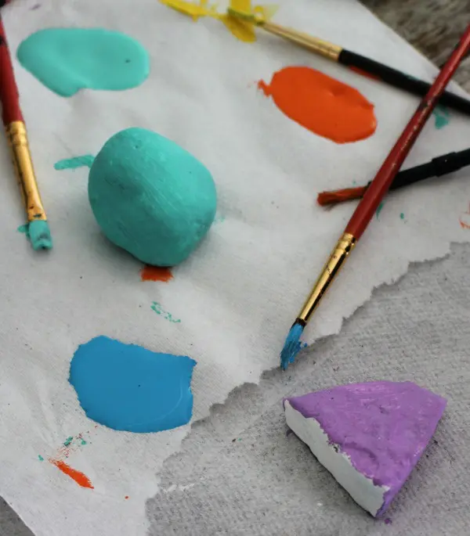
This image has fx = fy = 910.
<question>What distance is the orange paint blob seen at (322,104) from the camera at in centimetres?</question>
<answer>29.9 cm</answer>
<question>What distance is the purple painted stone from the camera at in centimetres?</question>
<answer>23.3 cm</answer>
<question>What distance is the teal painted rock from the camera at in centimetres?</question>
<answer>25.2 cm</answer>
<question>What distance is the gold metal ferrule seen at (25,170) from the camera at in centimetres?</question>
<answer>27.4 cm</answer>
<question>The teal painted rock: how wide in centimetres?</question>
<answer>3.9 cm</answer>
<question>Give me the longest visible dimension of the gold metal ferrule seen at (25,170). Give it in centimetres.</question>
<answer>3.0 cm</answer>
